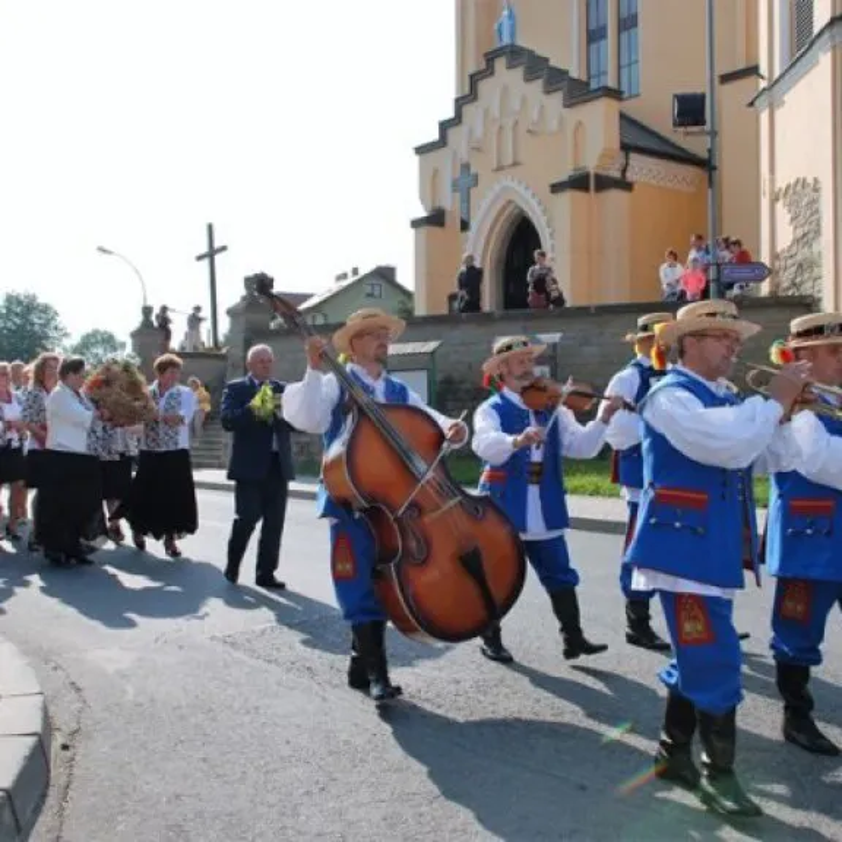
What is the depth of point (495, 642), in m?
6.03
